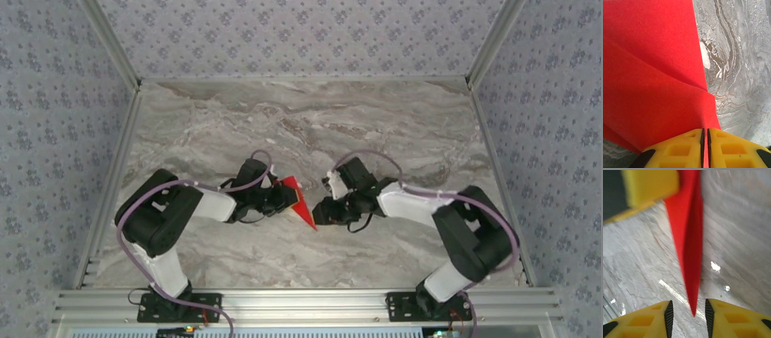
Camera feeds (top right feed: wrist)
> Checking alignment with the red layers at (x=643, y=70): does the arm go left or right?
left
